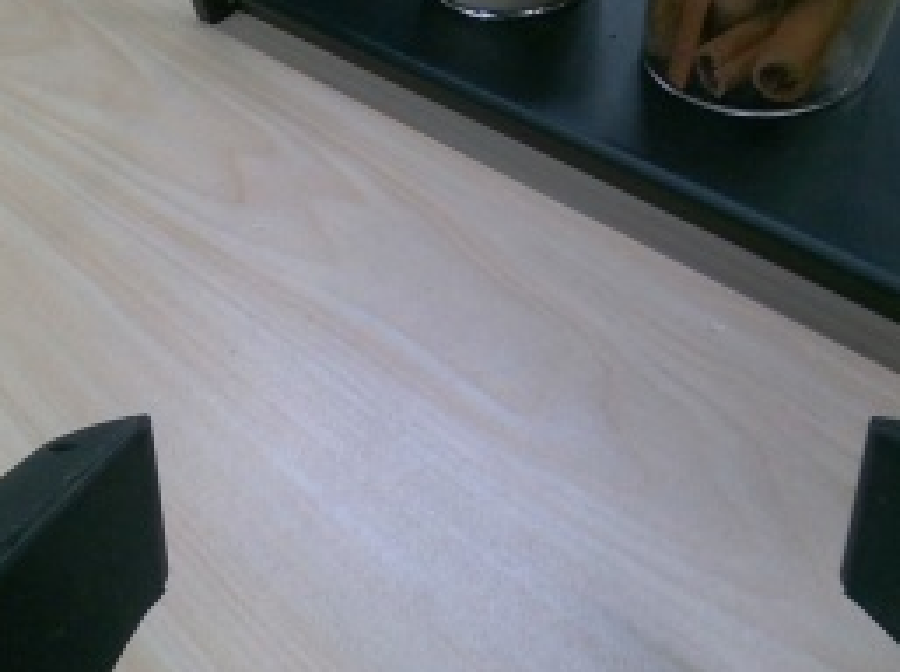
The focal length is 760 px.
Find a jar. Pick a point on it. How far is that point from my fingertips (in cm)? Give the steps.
Where the fingertips would meet: at (493, 442), depth: about 11.2 cm
Jar: at (761, 43), depth: about 19.7 cm
Ahead = object depth - fingertip depth = 19.7 - 11.2 = 8.5 cm
Right of the fingertips: about 7.7 cm
Down from the fingertips: about -9.9 cm
Straight-line distance = sqrt(ahead^2 + right^2 + down^2) = sqrt(8.5^2 + 7.7^2 + (-9.9)^2) = 15.2 cm
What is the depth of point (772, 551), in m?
0.151
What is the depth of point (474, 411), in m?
0.177
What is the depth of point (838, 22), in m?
0.191
